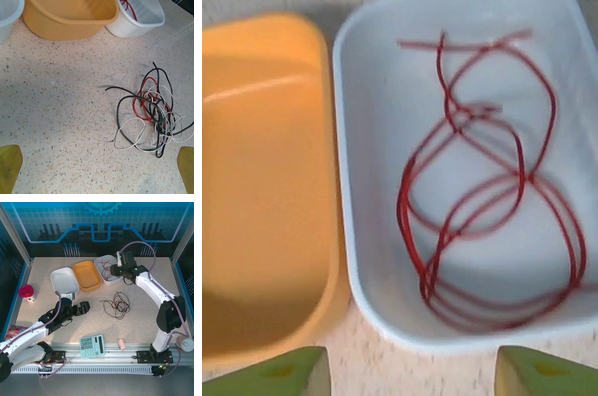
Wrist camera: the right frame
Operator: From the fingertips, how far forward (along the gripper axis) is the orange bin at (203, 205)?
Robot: roughly 9.9 inches
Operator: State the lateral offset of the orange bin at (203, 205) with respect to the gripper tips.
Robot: left 6.3 inches
